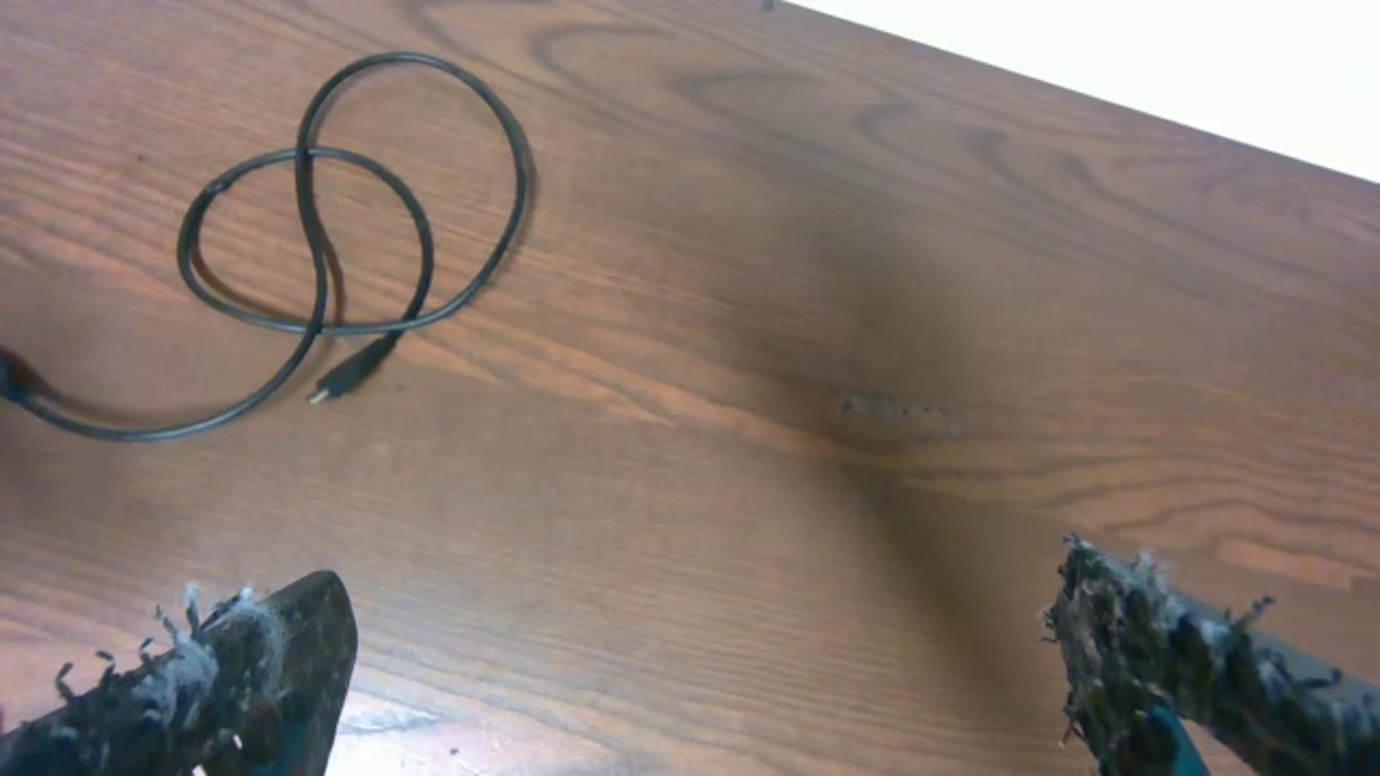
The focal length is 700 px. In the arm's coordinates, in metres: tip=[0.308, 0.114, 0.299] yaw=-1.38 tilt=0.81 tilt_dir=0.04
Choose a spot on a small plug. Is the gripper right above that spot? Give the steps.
Small plug: at (356, 367)
Where the gripper would land: (591, 652)
Error right in the image ≈ -0.144 m
Error up in the image ≈ 0.151 m
Image right, in the arm's axes = (cos(yaw), sin(yaw)) = (cos(-1.38), sin(-1.38)) = (0.190, -0.982)
Image up, in the arm's axes = (-sin(yaw), cos(yaw)) = (0.982, 0.190)
Move = error right × image right + error up × image up = -0.144 × (0.190, -0.982) + 0.151 × (0.982, 0.190) = (0.121, 0.170) m
New position = tip + move = (0.308, 0.114) + (0.121, 0.170) = (0.429, 0.284) m
Distance to move = √(0.121² + 0.170²) = 0.209 m
Lined up (within 0.02 m)? 0.209 ≥ 0.02, so no
